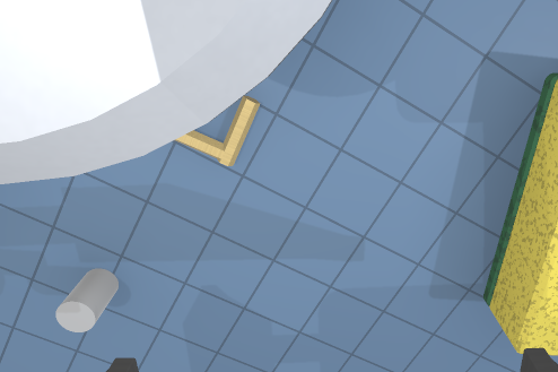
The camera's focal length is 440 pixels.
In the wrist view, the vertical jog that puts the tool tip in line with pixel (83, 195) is 0.032 m up.
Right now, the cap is 0.090 m from the gripper tips.
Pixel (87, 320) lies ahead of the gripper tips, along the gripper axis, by 0.029 m.
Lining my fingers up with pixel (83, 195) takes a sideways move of 0.089 m left.
